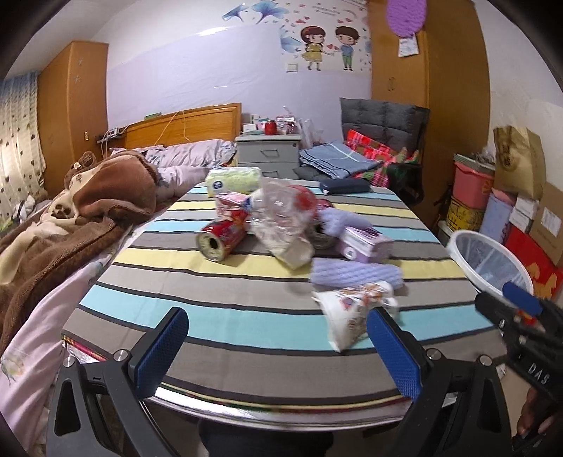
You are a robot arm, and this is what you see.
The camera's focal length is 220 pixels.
1. Point to the dark padded chair. If something is missing from the image, reply "null".
<383, 116>
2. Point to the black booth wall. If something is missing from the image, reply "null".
null
3. Tell me how far into the scene the spot at <241, 391> sits, measured from the camera. Round it. Don't use digits.
Fourteen centimetres.
4. Depth of the wooden headboard from the viewer? Round it. Don't use digits. If something is missing from the image, reply "null".
One hundred forty centimetres.
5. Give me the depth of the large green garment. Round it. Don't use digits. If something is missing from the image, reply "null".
null
6. Of the red plaid blanket and the spot at <259, 320>, which one is farther from the camera? If something is missing from the image, reply "null".
The red plaid blanket.
7. What depth does the camera see the spot at <383, 281> at? Round it. Don't use digits.
Twenty-one centimetres.
